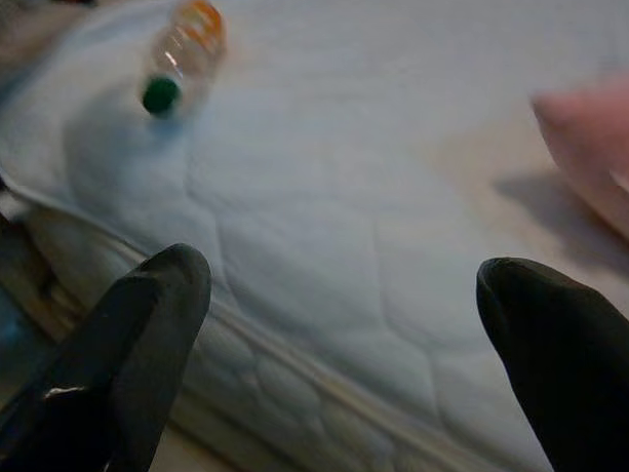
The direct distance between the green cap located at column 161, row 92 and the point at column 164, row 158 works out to 0.057 m.
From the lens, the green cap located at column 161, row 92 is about 0.363 m away.
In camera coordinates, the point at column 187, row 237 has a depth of 0.356 m.
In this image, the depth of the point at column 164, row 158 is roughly 0.371 m.
